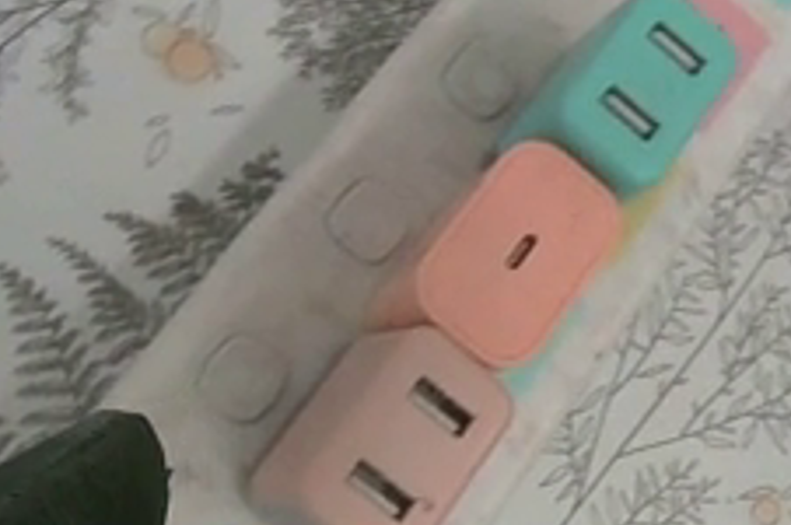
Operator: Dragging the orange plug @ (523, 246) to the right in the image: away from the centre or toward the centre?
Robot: Away from the centre.
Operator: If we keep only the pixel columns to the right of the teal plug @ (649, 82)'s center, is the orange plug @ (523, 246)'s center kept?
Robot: No.
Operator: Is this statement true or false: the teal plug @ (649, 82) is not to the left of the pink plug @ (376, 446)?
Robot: True.
